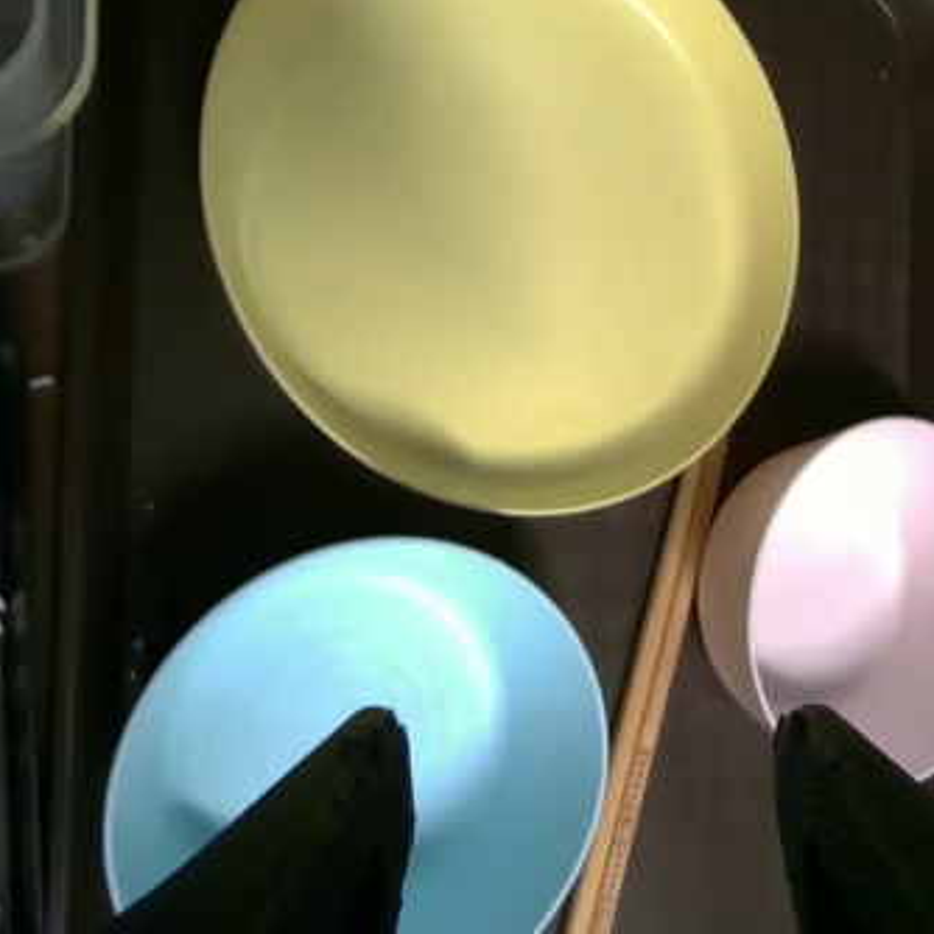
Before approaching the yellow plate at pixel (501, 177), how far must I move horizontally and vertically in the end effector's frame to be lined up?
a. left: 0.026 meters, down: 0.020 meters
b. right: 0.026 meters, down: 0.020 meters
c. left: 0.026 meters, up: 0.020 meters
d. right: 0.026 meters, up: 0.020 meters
c.

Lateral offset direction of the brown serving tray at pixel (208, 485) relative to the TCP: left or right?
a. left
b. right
a.

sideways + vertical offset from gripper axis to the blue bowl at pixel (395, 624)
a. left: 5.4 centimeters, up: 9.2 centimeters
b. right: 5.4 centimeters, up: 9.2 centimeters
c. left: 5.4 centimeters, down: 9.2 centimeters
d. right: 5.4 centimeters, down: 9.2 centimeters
c.

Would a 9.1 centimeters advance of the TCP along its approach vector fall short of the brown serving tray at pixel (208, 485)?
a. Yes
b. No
a.

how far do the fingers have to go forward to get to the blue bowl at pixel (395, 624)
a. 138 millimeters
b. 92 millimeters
a.

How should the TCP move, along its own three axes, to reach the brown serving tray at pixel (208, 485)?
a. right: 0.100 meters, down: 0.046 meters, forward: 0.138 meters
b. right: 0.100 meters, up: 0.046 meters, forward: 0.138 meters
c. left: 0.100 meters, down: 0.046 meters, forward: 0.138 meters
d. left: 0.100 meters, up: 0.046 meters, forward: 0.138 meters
c.

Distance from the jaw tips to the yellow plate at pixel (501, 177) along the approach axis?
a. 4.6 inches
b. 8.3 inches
b.

